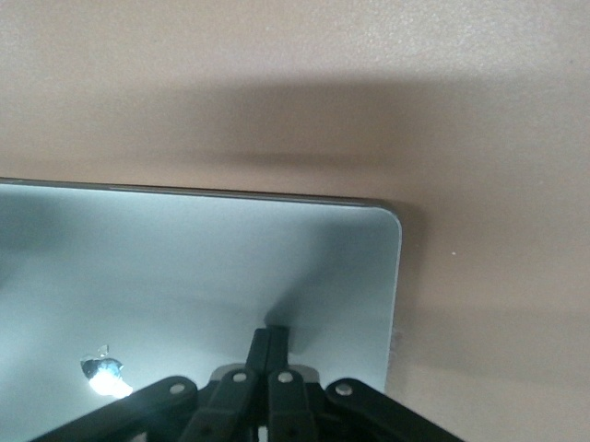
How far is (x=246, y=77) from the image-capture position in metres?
0.13

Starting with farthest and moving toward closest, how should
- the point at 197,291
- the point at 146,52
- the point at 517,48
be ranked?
1. the point at 197,291
2. the point at 146,52
3. the point at 517,48

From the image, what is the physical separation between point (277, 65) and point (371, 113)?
39mm

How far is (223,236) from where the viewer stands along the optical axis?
15.1 centimetres

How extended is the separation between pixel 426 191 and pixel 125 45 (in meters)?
0.13

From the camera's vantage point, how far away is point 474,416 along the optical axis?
0.17 metres

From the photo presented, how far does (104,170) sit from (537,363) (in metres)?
0.21

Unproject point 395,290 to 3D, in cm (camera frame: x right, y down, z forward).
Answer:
(3.9, 2.7, 14.3)

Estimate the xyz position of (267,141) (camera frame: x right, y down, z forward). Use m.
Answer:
(-0.012, -0.032, 0.141)

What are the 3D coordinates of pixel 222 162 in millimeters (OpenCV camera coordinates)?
(-31, -25, 149)

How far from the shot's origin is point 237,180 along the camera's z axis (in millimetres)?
150

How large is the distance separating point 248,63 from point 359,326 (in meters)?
0.12

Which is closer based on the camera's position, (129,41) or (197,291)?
(129,41)

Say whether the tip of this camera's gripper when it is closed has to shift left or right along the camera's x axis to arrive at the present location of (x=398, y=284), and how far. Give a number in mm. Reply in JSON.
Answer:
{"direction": "right", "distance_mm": 54}

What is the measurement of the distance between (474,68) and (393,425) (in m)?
0.11

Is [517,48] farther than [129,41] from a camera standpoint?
No

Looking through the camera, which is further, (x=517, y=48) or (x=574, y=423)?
(x=574, y=423)

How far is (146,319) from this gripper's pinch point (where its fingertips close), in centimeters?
6.8

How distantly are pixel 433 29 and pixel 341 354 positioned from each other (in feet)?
0.44

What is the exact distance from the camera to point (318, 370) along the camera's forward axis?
166mm

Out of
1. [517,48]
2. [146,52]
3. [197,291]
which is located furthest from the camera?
[197,291]

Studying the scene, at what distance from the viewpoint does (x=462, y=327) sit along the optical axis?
15.2 centimetres

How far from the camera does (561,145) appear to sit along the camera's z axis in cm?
12.0

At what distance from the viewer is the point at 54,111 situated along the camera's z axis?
0.16 m

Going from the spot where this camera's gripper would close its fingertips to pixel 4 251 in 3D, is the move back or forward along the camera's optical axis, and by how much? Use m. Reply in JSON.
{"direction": "forward", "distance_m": 0.023}

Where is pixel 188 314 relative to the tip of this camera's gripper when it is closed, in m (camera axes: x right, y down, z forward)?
(-0.042, -0.015, 0.008)

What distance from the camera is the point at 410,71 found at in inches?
4.79
